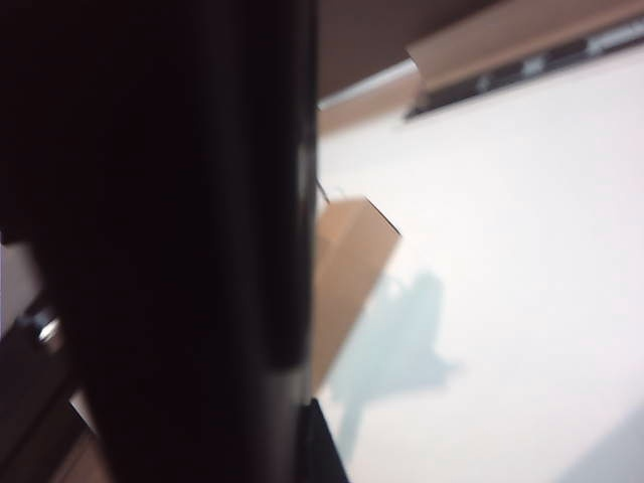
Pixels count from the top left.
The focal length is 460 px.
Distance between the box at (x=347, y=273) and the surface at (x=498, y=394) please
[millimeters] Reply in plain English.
approx 184 millimeters
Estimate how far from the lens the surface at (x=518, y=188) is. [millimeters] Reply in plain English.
417 millimeters or so.
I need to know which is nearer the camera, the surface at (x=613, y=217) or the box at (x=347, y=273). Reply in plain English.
That would be the surface at (x=613, y=217).
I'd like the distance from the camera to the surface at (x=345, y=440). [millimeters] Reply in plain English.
Its depth is about 369 millimeters.
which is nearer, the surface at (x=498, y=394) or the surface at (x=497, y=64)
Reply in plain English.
That would be the surface at (x=498, y=394).
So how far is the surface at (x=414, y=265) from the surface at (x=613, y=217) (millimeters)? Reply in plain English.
Roughly 172 millimeters.
